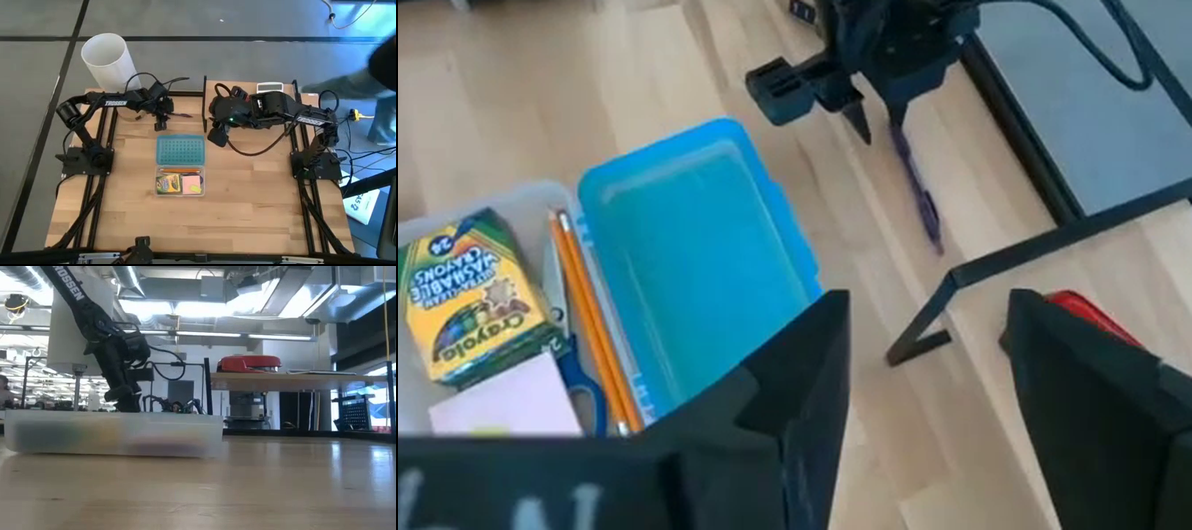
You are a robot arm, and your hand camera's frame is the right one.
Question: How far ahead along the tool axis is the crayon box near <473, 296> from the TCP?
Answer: about 235 millimeters

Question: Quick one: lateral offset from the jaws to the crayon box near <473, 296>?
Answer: left: 264 millimeters

